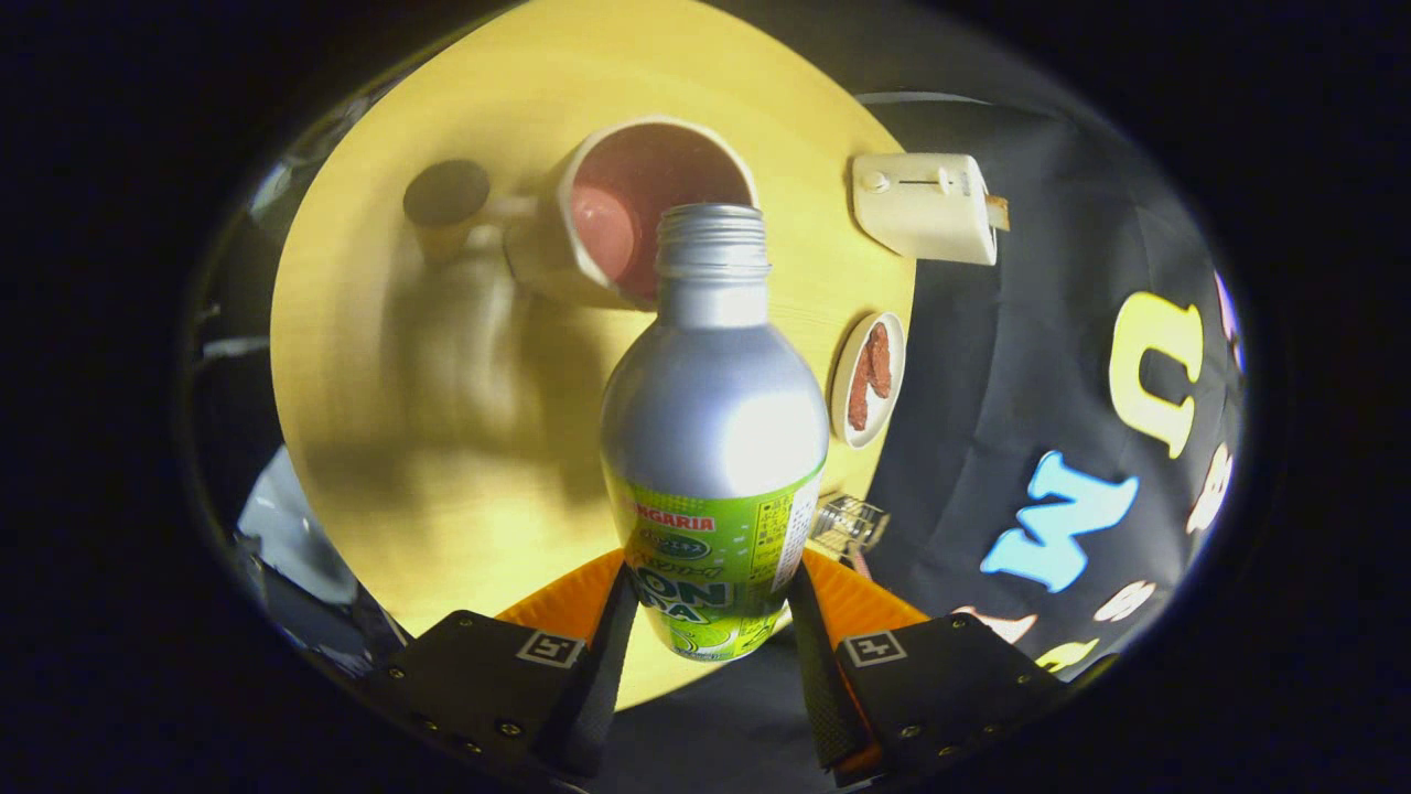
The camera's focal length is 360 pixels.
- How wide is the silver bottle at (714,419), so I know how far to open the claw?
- approx. 57mm
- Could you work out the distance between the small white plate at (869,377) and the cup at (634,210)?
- approx. 394mm
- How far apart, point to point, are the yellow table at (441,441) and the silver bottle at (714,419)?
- approx. 204mm
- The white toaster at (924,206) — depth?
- approx. 284mm
